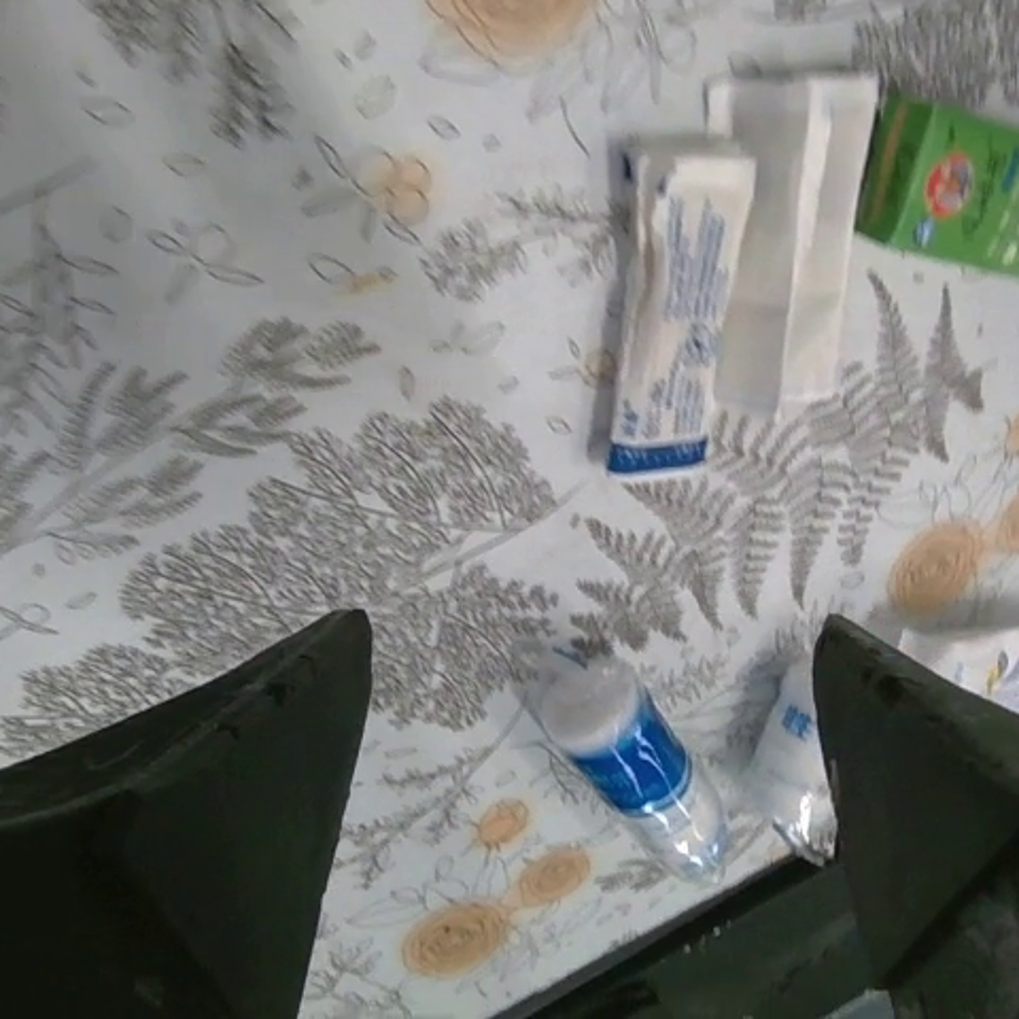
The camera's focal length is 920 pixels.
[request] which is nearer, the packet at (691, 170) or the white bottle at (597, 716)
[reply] The packet.
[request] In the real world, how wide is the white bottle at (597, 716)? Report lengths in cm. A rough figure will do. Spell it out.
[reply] Three centimetres.
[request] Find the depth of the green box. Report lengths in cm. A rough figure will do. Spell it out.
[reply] Twenty-three centimetres.
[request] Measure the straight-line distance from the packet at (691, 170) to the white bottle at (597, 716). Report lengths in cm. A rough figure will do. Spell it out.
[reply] Fifteen centimetres.
